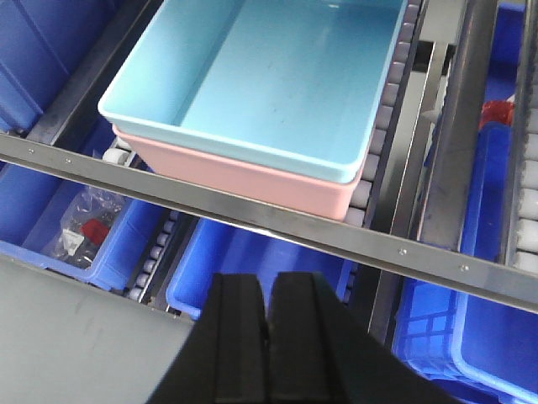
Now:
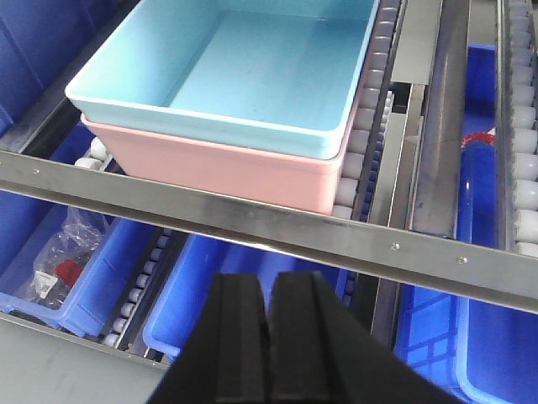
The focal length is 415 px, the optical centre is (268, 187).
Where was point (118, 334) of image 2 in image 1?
[142, 288]
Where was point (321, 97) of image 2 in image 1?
[340, 98]
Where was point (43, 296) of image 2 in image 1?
[71, 253]
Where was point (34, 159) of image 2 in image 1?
[66, 152]
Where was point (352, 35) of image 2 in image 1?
[378, 27]
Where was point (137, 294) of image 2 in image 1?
[158, 251]
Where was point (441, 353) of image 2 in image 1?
[440, 329]
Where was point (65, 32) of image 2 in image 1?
[87, 15]
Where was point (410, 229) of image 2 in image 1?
[418, 240]
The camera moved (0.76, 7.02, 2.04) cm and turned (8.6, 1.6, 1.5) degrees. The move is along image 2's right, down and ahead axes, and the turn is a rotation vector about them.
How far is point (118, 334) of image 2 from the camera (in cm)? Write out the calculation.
In image 1: (142, 288)
Lens distortion: small
Without the rotation = (142, 288) rotated by (-8.6, -1.6, -1.5) degrees = (126, 362)
Parallax in y = 362 - 334 = 28 px
Pixels from centre = 362 - 187 = 175 px
Depth = (focal length * move down - pixels from centre * move ahead) / parallax = (415 * 7.02 - 175 * 2.04) / 28 = (2913.3 - 357) / 28 = 2556.3 / 28 = 91.3 cm
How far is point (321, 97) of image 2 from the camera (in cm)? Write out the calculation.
In image 1: (340, 98)
Lens distortion: small
Without the rotation = (340, 98) rotated by (-8.6, -1.6, -1.5) degrees = (325, 160)
Parallax in y = 160 - 97 = 63 px
Pixels from centre = 160 - 187 = -27 px
Depth = (focal length * move down - pixels from centre * move ahead) / parallax = (415 * 7.02 - (-27) * 2.04) / 63 = (2913.3 - (-55.08)) / 63 = 2968.38 / 63 = 47.1 cm
